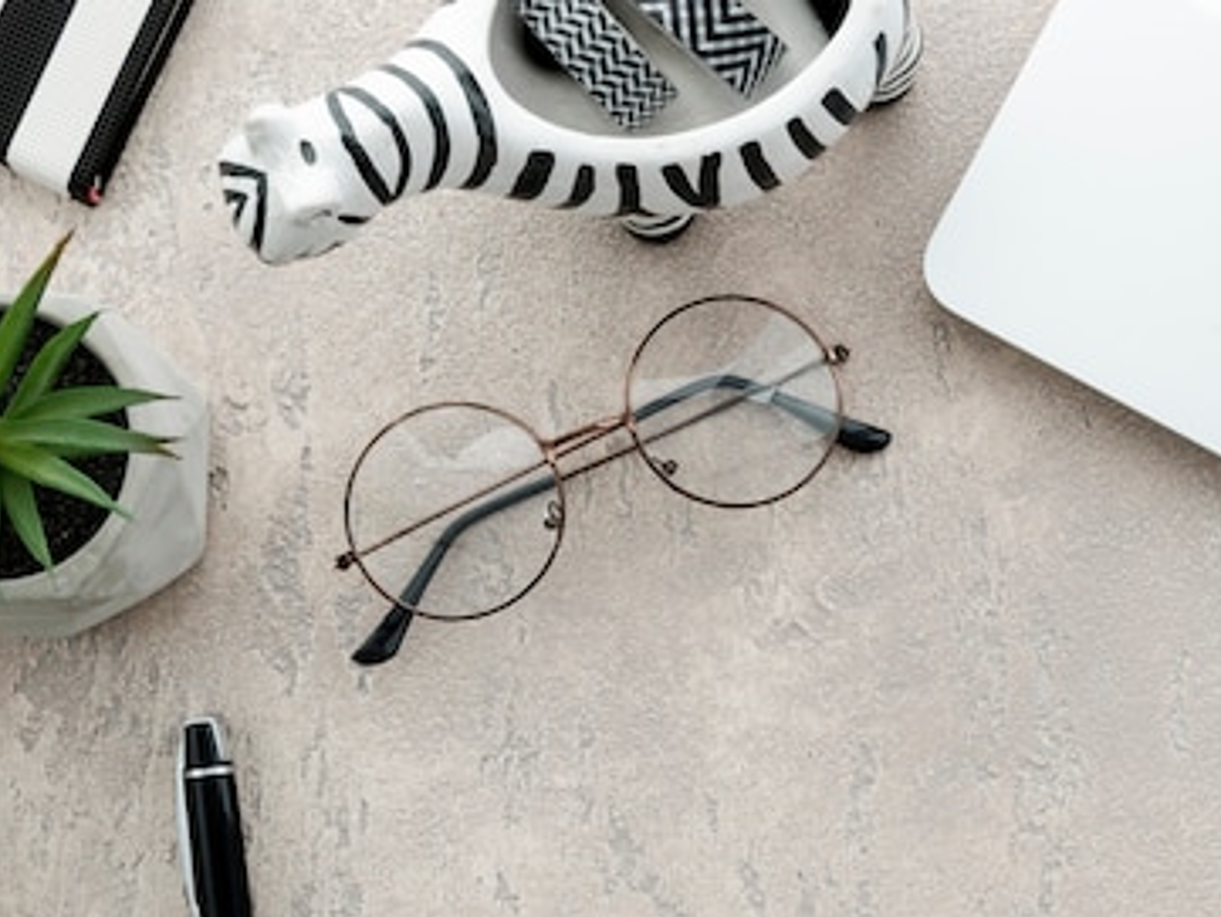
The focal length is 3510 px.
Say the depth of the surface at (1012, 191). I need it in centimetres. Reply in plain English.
From where the picture was taken, the surface at (1012, 191) is about 83.8 centimetres away.
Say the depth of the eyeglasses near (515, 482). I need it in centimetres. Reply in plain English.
From where the picture was taken, the eyeglasses near (515, 482) is about 87.2 centimetres away.
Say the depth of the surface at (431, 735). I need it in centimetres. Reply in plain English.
From where the picture was taken, the surface at (431, 735) is about 87.5 centimetres away.
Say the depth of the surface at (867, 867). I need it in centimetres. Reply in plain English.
From where the picture was taken, the surface at (867, 867) is about 87.1 centimetres away.
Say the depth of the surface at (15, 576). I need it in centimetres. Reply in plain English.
From where the picture was taken, the surface at (15, 576) is about 81.6 centimetres away.
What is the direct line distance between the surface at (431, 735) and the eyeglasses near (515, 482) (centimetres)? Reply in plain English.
A string stretched from the surface at (431, 735) to the eyeglasses near (515, 482) would measure 6.7 centimetres.
